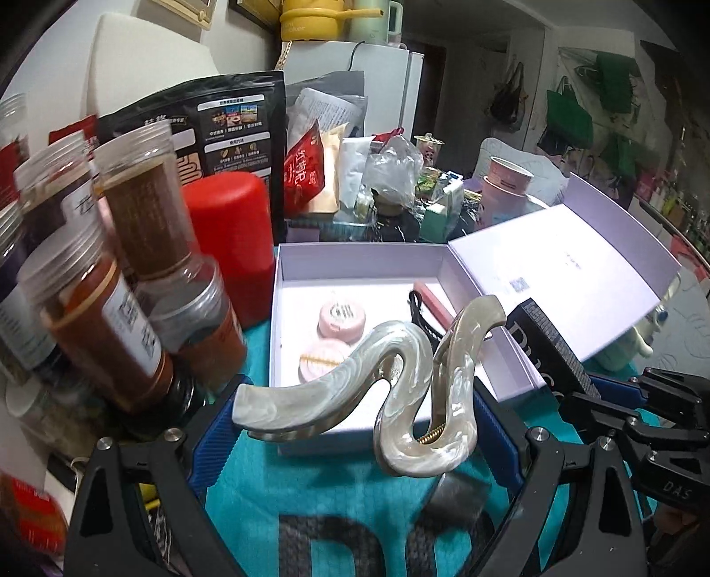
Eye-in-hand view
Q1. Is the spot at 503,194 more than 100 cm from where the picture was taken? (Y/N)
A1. N

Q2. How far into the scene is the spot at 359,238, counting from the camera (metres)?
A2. 0.427 m.

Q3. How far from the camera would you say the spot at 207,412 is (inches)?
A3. Around 3.2 in.

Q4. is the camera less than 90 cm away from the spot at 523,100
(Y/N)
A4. N

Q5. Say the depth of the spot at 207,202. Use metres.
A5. 0.195 m from the camera.

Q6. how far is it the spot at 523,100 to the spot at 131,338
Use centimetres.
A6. 246.3 cm or so.

